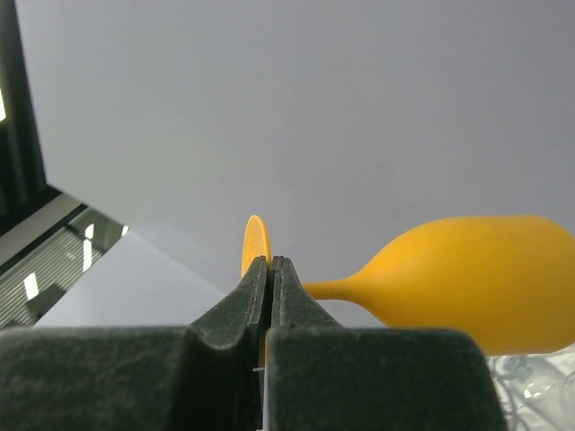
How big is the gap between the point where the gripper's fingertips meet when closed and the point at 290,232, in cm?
66.5

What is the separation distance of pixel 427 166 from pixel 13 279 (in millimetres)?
2818

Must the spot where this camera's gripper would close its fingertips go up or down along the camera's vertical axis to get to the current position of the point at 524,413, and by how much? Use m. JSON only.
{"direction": "down", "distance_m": 0.350}

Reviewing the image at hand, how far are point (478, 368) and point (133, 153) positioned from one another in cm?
92.9

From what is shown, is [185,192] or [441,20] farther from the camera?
[185,192]

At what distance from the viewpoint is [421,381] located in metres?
0.03

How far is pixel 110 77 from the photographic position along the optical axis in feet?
2.38

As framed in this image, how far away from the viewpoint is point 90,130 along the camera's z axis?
0.87 m

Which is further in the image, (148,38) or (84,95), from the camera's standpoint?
(84,95)

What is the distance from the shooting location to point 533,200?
0.53 meters

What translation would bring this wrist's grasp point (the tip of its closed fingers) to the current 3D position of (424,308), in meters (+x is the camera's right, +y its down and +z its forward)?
(0.066, 0.021, 0.009)

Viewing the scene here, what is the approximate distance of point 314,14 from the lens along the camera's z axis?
0.49 meters

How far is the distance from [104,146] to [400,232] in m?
0.74

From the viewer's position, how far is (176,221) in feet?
3.19

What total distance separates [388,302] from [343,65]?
1.476ft

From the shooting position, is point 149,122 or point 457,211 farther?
point 149,122

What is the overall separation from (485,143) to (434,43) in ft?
0.53

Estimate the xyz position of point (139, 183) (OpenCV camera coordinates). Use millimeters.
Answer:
(-397, -91, 925)

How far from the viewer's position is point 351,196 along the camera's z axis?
0.68 m

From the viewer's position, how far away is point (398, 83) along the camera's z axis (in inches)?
19.98

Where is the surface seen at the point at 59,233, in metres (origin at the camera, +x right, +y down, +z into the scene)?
(-1.752, 0.114, 2.650)

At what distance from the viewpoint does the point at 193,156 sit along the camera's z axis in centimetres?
77.8

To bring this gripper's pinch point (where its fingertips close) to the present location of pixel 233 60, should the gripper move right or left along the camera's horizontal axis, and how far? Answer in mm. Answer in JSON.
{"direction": "left", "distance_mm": 90}

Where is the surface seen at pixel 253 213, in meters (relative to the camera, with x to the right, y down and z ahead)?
(-0.085, -0.011, 0.823)

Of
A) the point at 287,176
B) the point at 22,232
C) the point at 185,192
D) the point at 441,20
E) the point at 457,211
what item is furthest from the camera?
the point at 22,232

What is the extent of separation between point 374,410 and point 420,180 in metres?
0.61

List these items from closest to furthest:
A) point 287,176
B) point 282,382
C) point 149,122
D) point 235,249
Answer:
point 282,382 < point 287,176 < point 149,122 < point 235,249
